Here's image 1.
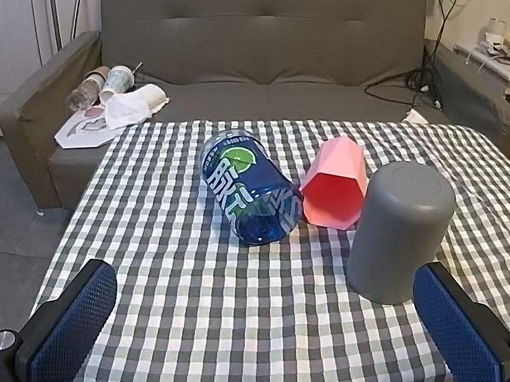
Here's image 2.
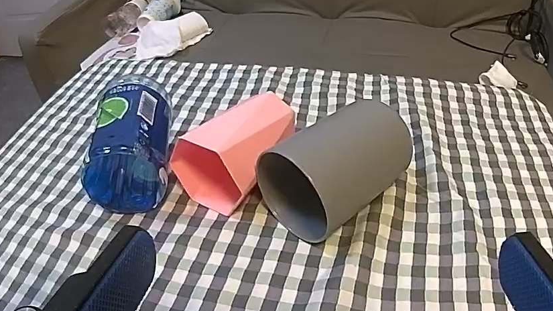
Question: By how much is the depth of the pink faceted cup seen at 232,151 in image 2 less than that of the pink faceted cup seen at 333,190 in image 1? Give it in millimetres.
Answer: 56 mm

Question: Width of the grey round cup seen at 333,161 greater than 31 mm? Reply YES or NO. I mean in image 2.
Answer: YES

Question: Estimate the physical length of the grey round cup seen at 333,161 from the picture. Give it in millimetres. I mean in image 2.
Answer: Around 117 mm

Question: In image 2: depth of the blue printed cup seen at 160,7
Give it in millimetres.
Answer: Around 1038 mm

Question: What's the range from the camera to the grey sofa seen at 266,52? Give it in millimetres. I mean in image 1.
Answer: Around 1176 mm

